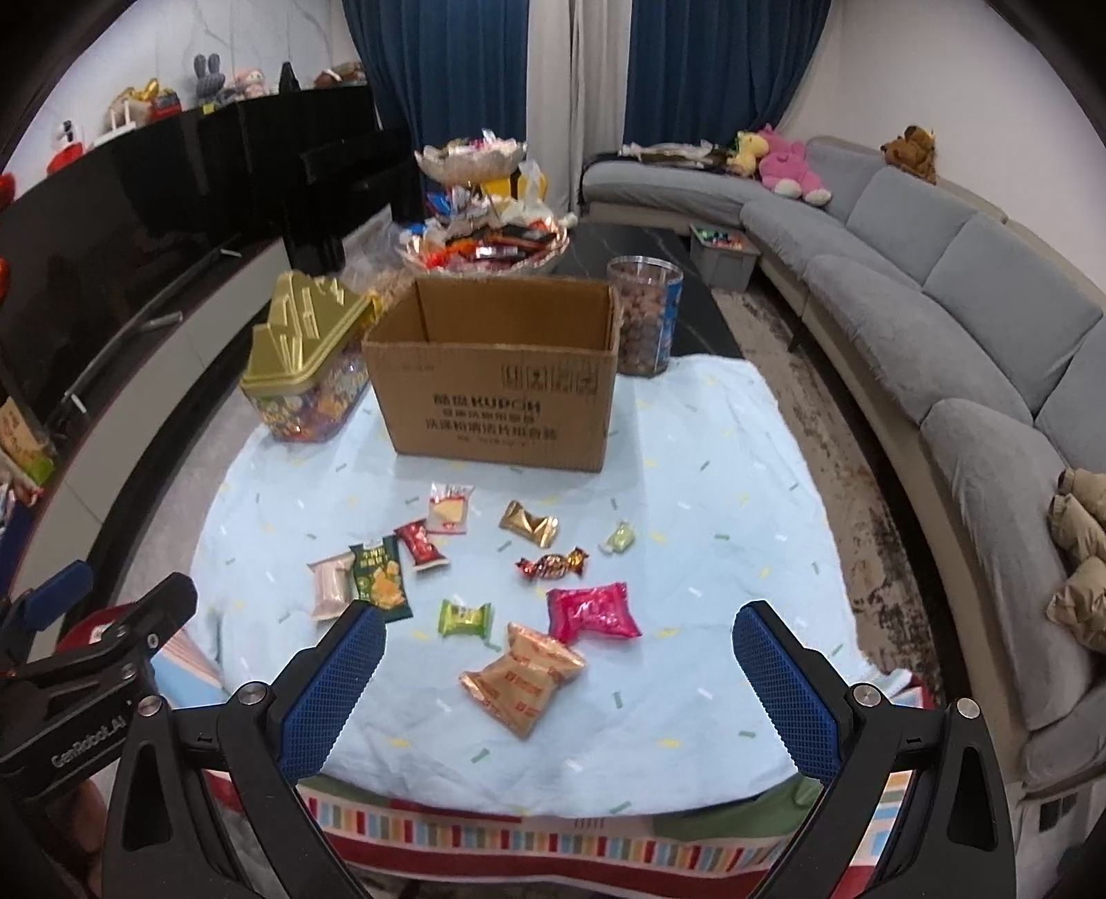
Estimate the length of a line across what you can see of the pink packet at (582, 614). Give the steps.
Real size ≈ 6.7 cm
Edge pixels: (549, 618), (630, 610)
Size in pixels = sqrt((630 - 549)^2 + (618 - 610)^2) = 81 px
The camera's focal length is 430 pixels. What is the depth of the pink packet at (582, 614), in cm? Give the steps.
Distance from the camera = focal length * real size / size in pixels = 430 * 6.7 / 81 = 35.6 cm
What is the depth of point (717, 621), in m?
0.343
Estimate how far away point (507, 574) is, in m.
0.376
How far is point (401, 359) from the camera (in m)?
0.358
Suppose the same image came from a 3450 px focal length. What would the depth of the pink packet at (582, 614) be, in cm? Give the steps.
Distance from the camera = focal length * real size / size in pixels = 3450 * 6.7 / 81 = 285.4 cm
